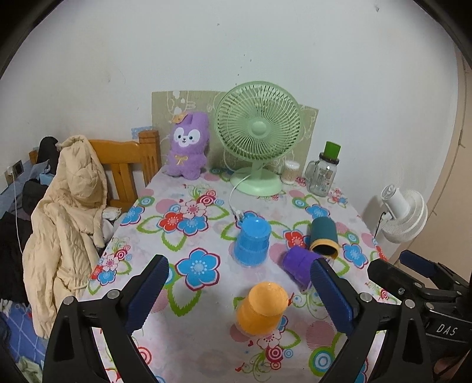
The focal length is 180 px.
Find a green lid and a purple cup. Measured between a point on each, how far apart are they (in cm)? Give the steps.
Green lid: pixel (332, 149), depth ≈ 50.7 cm
Purple cup: pixel (297, 262), depth ≈ 29.9 cm
Offset in the image plane ≈ 34.3 cm
Depth offset = 50.7 − 29.9 = 20.8 cm
Distance = √(offset in the image plane² + depth offset²) = √(34.3² + 20.8²) = 40.1 cm
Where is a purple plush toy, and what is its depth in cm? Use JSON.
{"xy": [189, 135], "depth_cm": 53.2}
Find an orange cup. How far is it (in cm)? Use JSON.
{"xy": [261, 310], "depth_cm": 19.3}
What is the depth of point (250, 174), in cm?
57.1
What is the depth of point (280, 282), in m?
0.316
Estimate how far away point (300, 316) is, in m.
0.257
